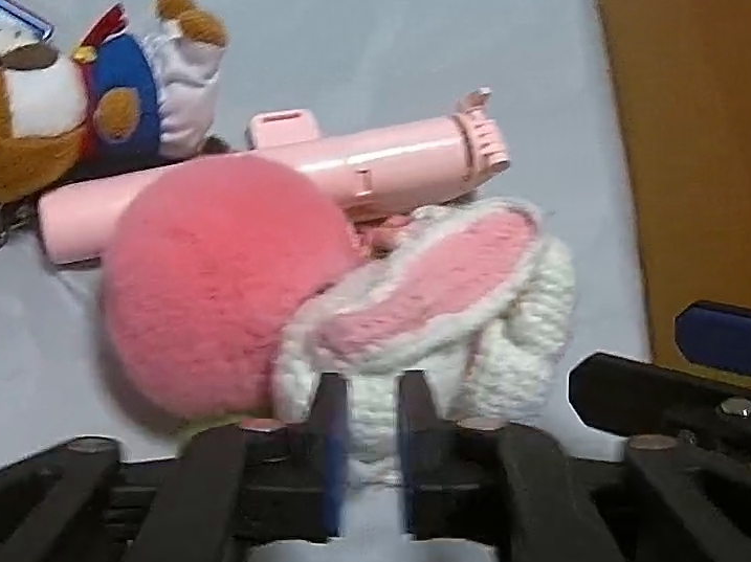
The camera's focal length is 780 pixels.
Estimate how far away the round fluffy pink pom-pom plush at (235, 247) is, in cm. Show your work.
Physical size: about 7.9 cm
Opposite edges: (141, 393), (287, 167)
Apparent size = sqrt((287 - 141)^2 + (393 - 167)^2) = 269 px
Distance = focal length * physical size / apparent size = 780 * 7.9 / 269 = 22.9 cm
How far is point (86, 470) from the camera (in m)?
0.086
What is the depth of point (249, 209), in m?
0.217
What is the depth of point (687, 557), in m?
0.071
